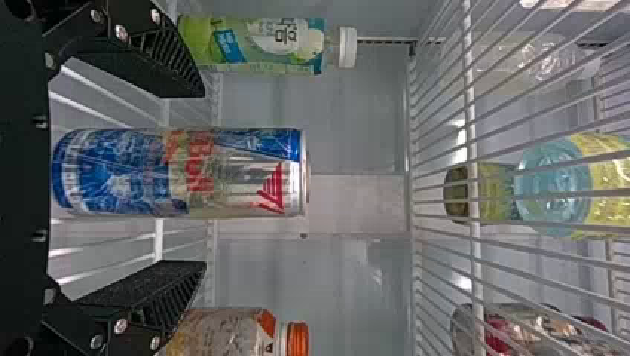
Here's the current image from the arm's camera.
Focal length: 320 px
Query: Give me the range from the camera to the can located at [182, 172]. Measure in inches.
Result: roughly 6.5 inches
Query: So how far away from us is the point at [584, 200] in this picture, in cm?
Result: roughly 17.4 centimeters
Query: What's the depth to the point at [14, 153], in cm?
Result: roughly 7.7 centimeters
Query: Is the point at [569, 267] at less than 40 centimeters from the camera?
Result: no
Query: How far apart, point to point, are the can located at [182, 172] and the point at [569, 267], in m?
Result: roughly 0.553 meters
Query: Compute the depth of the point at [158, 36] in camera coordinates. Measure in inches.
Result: roughly 5.3 inches
